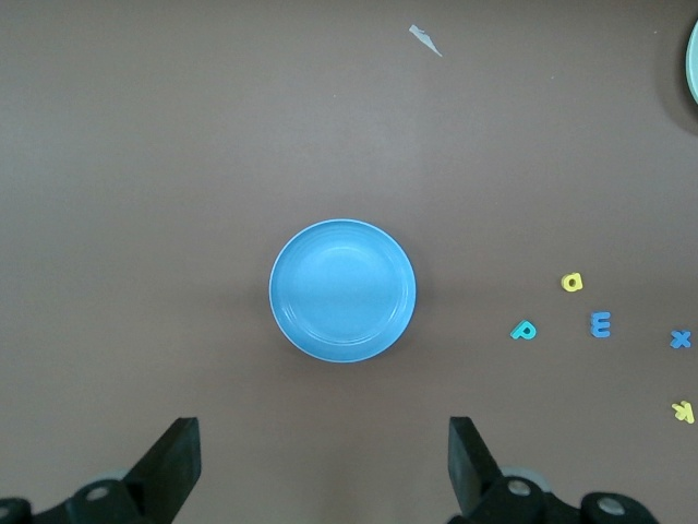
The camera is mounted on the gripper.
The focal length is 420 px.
I'd like to know the width of the blue plate. Measure in millimetres. Leave out the unit.
=> 198
how far away is the blue plate from the camera in this shot
Measure in millimetres. Leave out the unit.
=> 588
